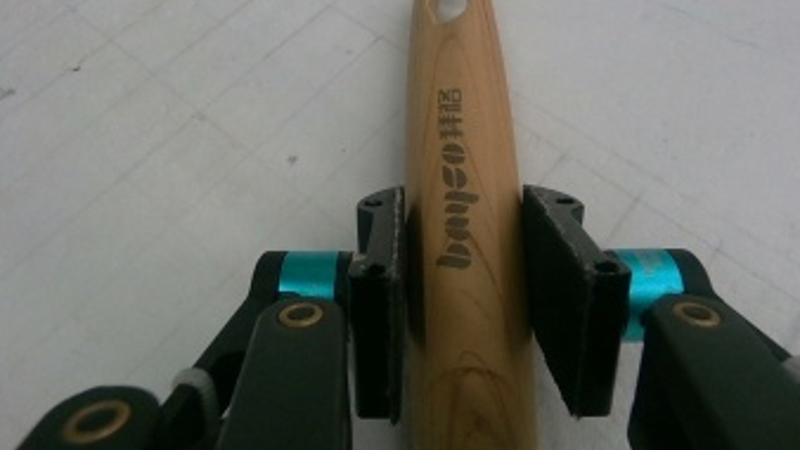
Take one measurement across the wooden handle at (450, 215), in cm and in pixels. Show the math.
True span ~ 1.9 cm
Edges: (408, 217), (517, 213)
Span in the image = sqrt((517 - 408)**2 + (217 - 213)**2) = 109 px
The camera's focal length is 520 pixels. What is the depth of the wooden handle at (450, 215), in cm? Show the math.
Distance = focal length * true span / span in the image = 520 * 1.9 / 109 = 9.1 cm
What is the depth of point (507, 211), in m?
0.088
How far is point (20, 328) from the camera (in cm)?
10.8
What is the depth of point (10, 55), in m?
0.141
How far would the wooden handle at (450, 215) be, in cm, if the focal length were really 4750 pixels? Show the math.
Distance = focal length * true span / span in the image = 4750 * 1.9 / 109 = 82.8 cm
